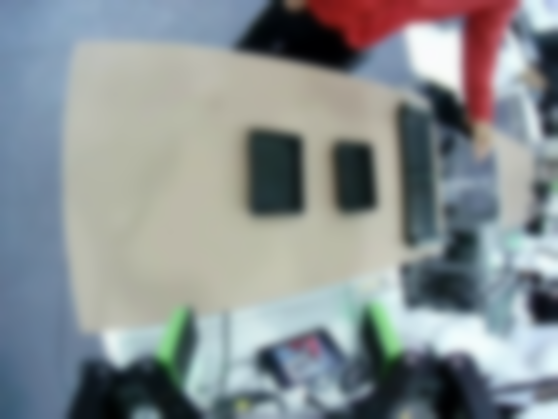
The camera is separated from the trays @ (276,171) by 0.73 meters.
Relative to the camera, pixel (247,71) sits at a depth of 0.69 meters.
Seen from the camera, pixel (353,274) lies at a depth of 0.86 meters.
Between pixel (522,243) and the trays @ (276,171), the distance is 2.56 meters.
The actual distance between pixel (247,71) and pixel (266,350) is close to 0.76 meters.
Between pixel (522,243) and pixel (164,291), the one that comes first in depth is pixel (164,291).
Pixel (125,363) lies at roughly 0.65 meters from the camera.
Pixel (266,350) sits 0.86 meters from the camera.
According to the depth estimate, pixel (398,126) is 0.97 meters from the camera.
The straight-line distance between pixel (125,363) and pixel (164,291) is 0.26 meters.
